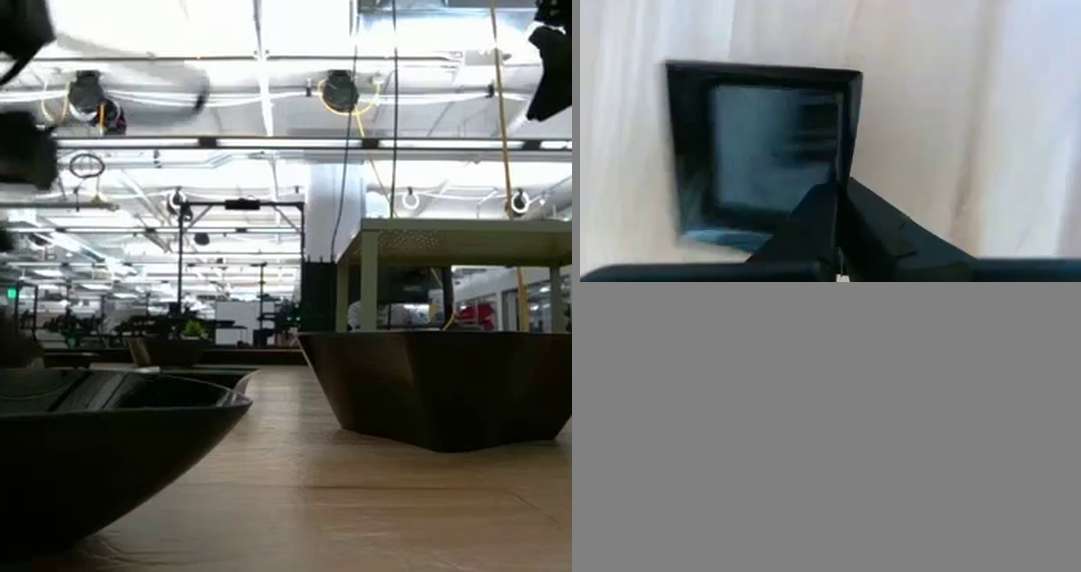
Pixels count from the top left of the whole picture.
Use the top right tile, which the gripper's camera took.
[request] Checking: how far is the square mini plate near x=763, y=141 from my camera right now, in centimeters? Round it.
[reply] 12 centimeters
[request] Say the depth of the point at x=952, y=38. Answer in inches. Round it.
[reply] 5 inches
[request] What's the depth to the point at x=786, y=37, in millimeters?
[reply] 121 millimeters
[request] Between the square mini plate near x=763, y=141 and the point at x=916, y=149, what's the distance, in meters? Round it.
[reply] 0.06 meters
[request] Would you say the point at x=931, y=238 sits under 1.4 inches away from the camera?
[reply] no
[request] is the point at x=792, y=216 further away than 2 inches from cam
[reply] yes
